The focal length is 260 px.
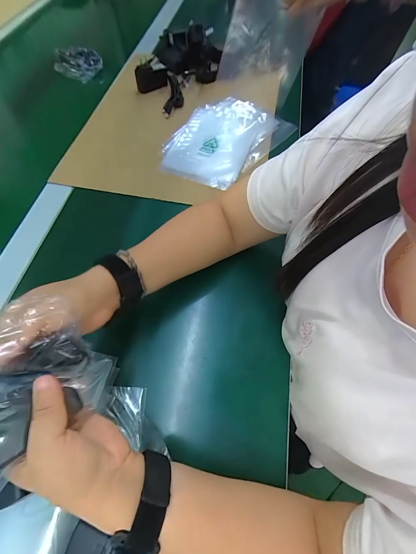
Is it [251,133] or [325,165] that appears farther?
[251,133]

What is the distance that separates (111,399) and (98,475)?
0.132 m

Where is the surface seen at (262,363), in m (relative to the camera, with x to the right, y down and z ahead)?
(0.081, 0.129, 0.379)

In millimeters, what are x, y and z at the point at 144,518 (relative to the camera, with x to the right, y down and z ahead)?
(-46, 173, 182)

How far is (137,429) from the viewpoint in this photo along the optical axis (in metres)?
0.292

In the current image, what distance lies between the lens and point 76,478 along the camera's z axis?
170 millimetres

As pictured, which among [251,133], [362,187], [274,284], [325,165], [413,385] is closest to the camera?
[413,385]

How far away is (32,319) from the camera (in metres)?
0.196

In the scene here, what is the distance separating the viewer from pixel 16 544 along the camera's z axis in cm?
24.1

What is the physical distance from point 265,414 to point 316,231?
26.3 centimetres

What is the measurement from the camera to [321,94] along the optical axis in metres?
0.817

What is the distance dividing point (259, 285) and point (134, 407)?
0.232 meters

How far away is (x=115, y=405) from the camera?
30.3 cm

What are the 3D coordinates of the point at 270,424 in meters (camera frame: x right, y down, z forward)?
(0.084, 0.200, 0.344)

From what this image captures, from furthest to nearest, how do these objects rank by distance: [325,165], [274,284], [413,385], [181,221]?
1. [274,284]
2. [181,221]
3. [325,165]
4. [413,385]

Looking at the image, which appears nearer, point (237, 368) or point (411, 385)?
point (411, 385)

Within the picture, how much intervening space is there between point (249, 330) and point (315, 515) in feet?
0.686

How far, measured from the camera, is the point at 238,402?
363 mm

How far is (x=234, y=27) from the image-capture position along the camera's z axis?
0.392 m

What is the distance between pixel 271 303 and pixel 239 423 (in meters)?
0.172

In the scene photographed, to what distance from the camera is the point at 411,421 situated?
0.150 metres

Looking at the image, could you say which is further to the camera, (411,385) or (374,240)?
(374,240)

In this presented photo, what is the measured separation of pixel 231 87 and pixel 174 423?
757mm
